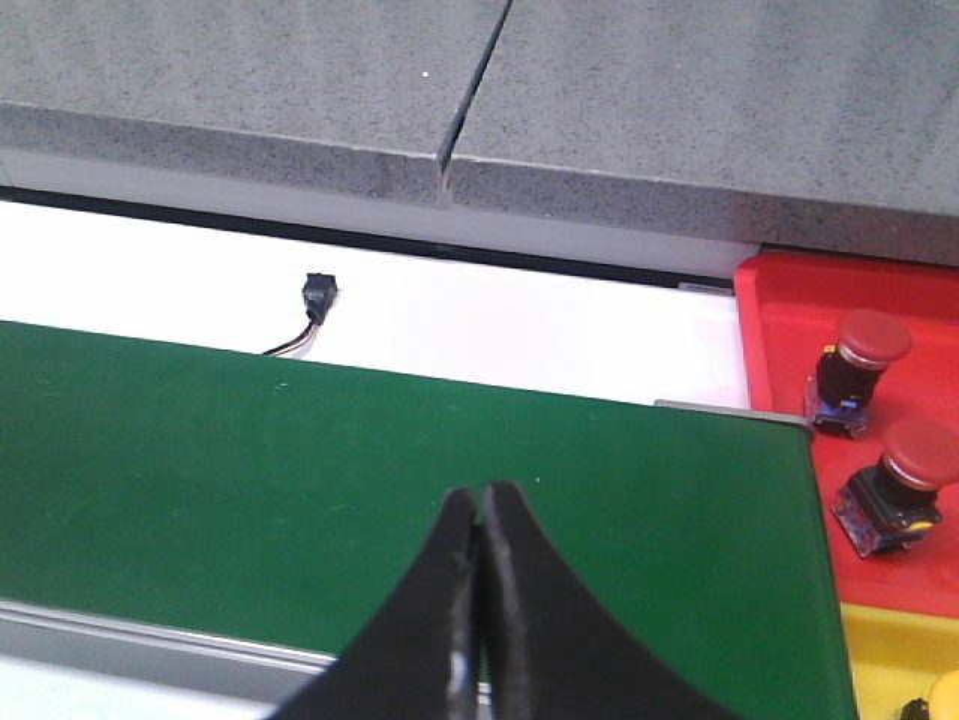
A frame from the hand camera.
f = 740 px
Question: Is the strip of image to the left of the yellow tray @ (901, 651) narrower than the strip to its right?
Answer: no

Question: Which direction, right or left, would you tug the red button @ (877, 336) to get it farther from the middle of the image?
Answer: right

